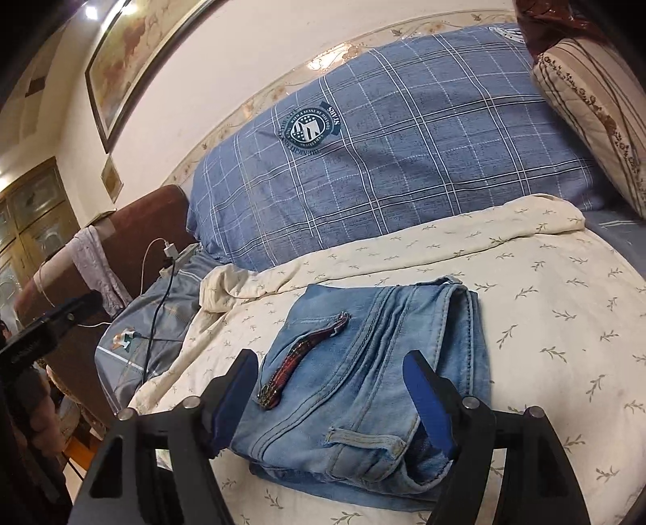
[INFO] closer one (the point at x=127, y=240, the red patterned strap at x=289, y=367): the red patterned strap at x=289, y=367
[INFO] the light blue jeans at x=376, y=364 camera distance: 18.9 centimeters
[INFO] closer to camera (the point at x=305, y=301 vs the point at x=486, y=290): the point at x=486, y=290
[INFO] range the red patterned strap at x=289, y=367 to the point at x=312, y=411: 5.1 centimeters
